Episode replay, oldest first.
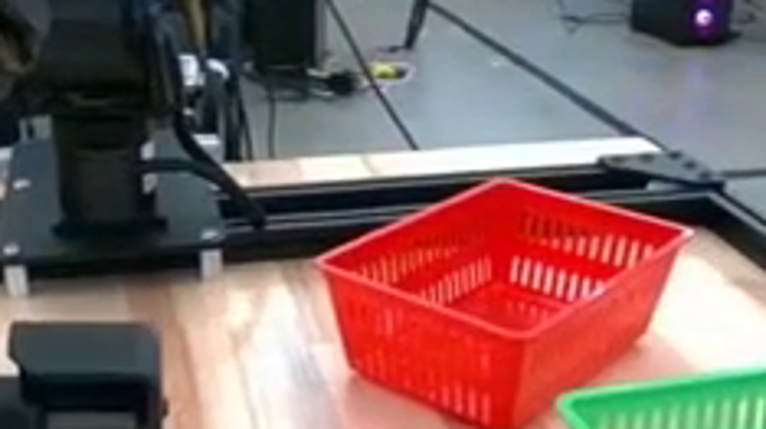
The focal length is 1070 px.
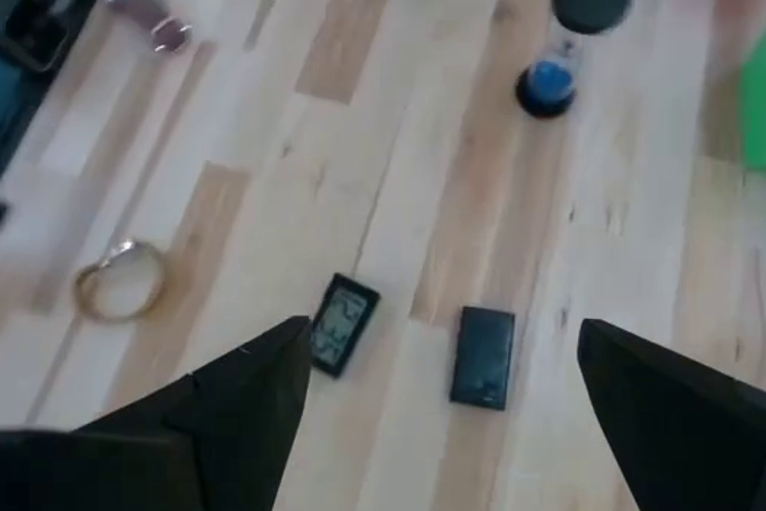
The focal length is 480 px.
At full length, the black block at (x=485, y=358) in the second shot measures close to 0.062 meters.
